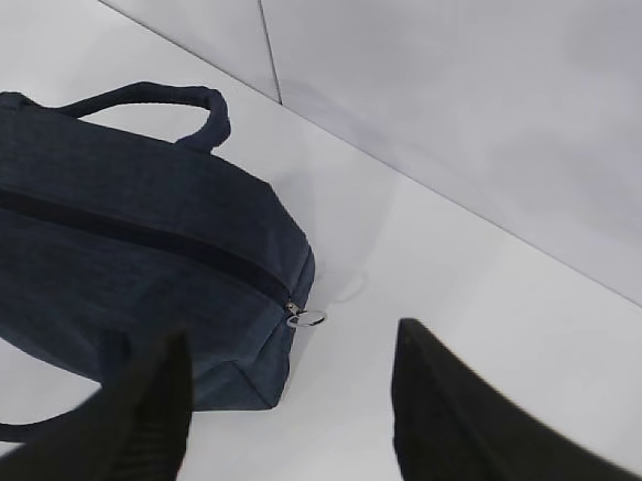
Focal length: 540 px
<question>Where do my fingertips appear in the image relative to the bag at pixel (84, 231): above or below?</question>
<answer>In the image, the fingertips are below the bag at pixel (84, 231).</answer>
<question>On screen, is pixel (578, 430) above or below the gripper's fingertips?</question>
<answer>In the camera image, pixel (578, 430) is below the gripper's fingertips.</answer>
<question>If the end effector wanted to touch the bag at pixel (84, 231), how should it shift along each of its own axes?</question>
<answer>Go 105 millimetres to the left, 40 millimetres down and 169 millimetres forward.</answer>
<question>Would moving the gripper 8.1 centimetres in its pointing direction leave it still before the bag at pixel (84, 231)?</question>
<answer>Yes</answer>
